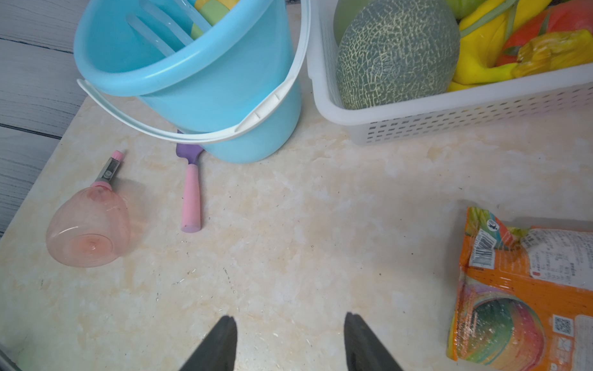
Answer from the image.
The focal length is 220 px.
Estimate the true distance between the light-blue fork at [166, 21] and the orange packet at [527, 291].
43.6 centimetres
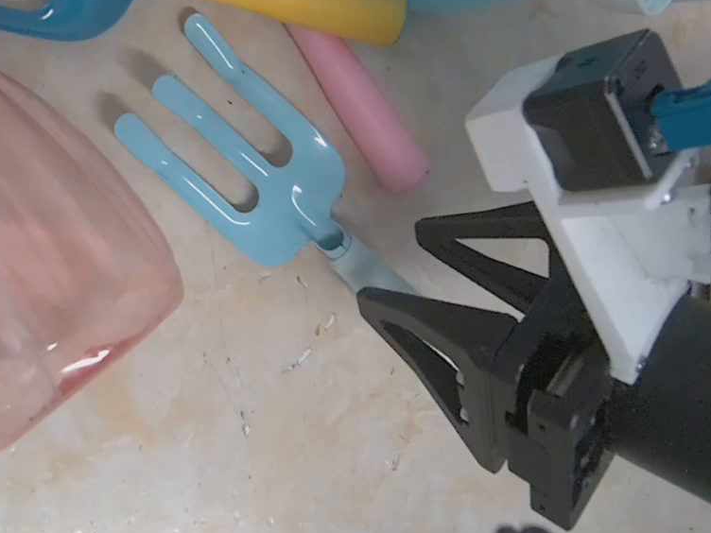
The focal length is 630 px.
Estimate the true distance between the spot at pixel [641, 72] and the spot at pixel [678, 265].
5.8 centimetres
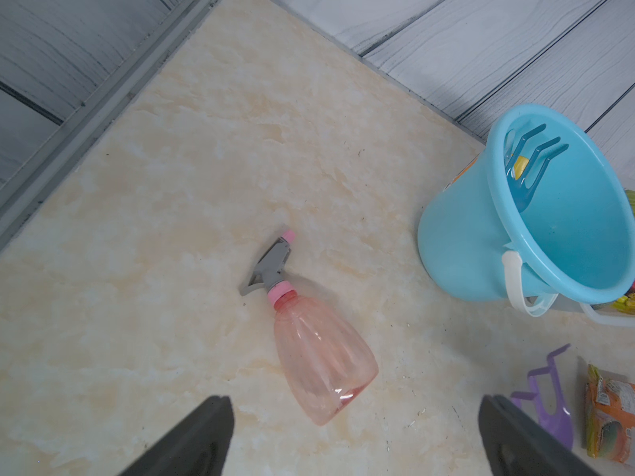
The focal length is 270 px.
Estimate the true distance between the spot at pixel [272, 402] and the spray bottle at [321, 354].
9.4 centimetres
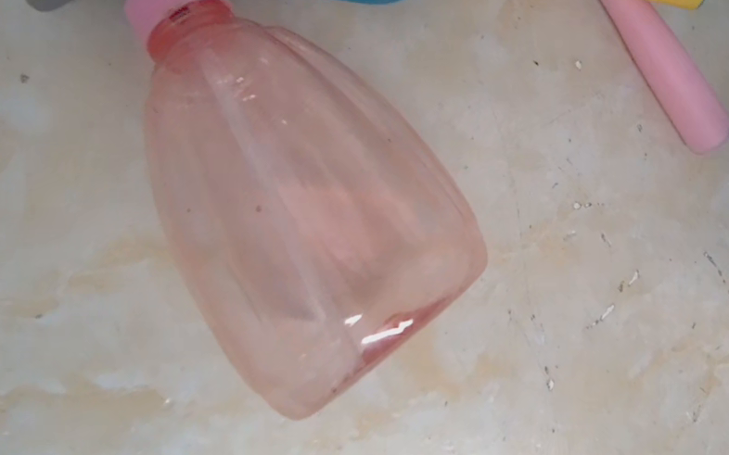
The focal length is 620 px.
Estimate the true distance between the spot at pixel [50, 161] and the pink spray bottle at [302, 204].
10.5 centimetres
